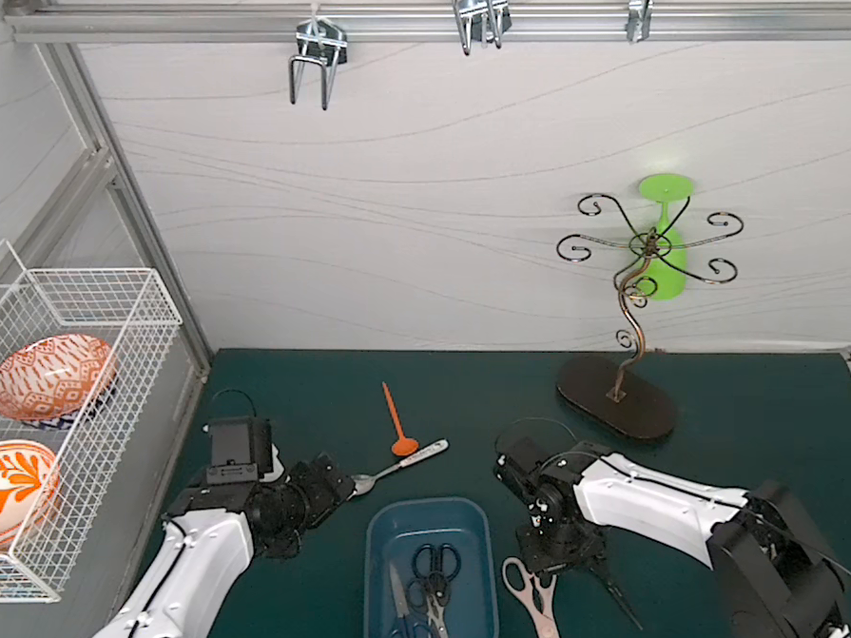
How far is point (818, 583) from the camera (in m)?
0.58
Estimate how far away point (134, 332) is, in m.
0.72
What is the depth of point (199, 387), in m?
1.24
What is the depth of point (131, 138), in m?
0.95
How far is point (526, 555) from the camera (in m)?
0.88
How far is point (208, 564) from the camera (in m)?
0.55
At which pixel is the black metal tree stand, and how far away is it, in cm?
(617, 396), 115.0 cm
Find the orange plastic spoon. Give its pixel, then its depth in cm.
(406, 445), 110.0 cm
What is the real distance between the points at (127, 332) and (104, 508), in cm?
17.8
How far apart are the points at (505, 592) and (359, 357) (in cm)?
51.6
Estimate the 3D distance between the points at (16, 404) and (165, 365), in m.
0.14
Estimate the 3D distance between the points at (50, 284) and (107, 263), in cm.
21.5
